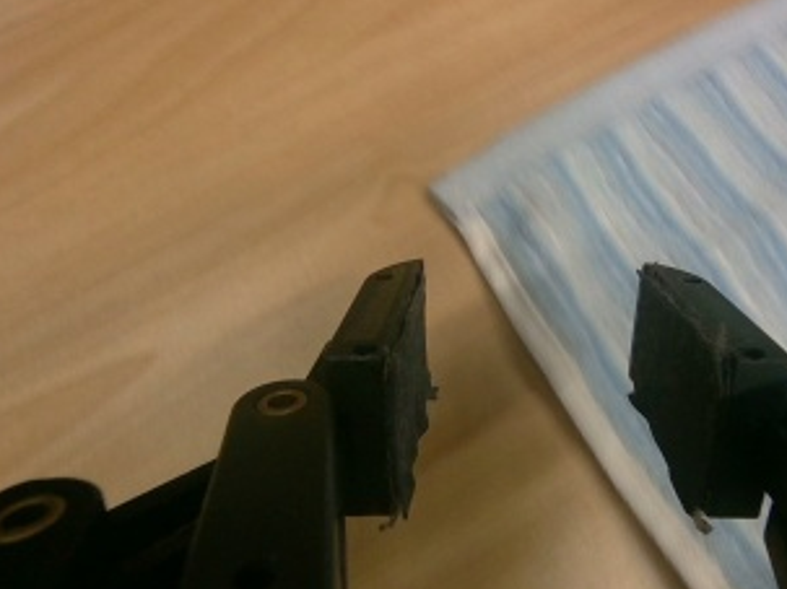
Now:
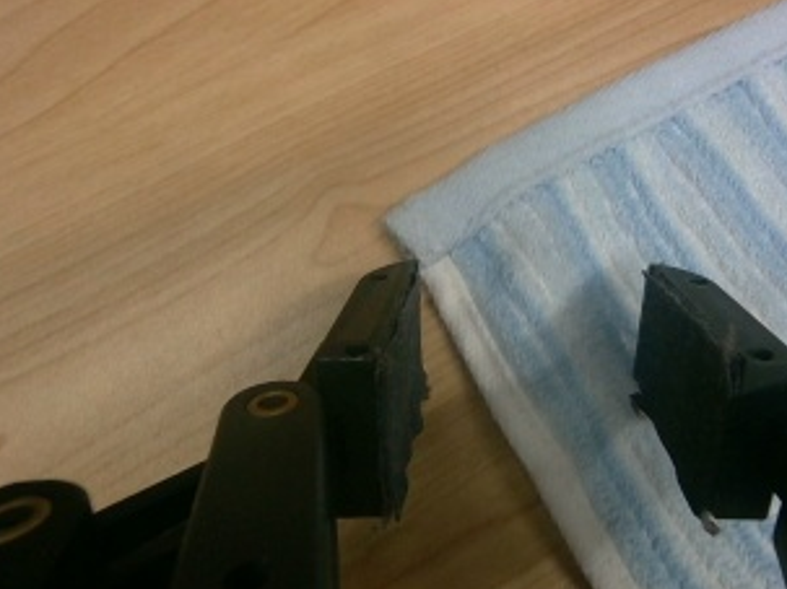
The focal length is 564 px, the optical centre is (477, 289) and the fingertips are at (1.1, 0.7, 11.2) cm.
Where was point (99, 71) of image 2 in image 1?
[204, 79]
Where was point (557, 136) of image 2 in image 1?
[559, 118]
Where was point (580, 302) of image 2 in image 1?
[583, 249]
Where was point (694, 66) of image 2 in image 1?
[668, 59]
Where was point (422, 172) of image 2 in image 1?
[457, 151]
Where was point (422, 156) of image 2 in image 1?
[456, 138]
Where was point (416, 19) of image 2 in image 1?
[449, 32]
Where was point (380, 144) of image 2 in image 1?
[424, 129]
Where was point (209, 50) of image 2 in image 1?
[287, 60]
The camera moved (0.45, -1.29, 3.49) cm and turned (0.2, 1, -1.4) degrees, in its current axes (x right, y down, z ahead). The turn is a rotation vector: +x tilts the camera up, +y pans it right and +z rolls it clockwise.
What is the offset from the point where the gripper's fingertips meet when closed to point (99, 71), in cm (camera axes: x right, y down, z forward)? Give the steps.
In image 1: (204, 79)
Lens distortion: small
Without the rotation = (204, 79) rotated by (-0.2, -1, 1.4) degrees = (197, 73)
Parallax in x = 197 - 99 = 98 px
Pixels from centre = 197 - 477 = -280 px
Depth = (focal length × move right - pixels from centre × move ahead) / parallax = (564 × 0.45 - (-280) × 3.49) / 98 = (253.8 - (-977.2)) / 98 = 1231 / 98 = 12.6 cm
Right of the camera = (x - centre x) × depth / focal length = (99 - 477) × 12.6 / 564 = -8.4 cm
Down from the camera = (y - centre y) × depth / focal length = (71 - 289) × 12.6 / 564 = -4.9 cm
From the fingertips = (right, down, depth) - fingertips = (-8.4, -4.9, 12.6) - (1.1, 0.7, 11.2) = (-9.5, -5.6, 1.4) cm
Between the fingers? no
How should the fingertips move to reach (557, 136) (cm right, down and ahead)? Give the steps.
In image 1: (559, 118)
Lens distortion: small, but the point shifts too little to triangulate reliably
Estimated depth ≈ 12.6 cm
Right of the camera = (x - centre x) × depth / focal length = (557 - 477) × 12.6 / 564 = 1.8 cm
Down from the camera = (y - centre y) × depth / focal length = (136 - 289) × 12.6 / 564 = -3.4 cm
From the fingertips = (right, down, depth) - fingertips = (1.8, -3.4, 12.6) - (1.1, 0.7, 11.2) = (0.7, -4.1, 1.4) cm
Between the fingers? no
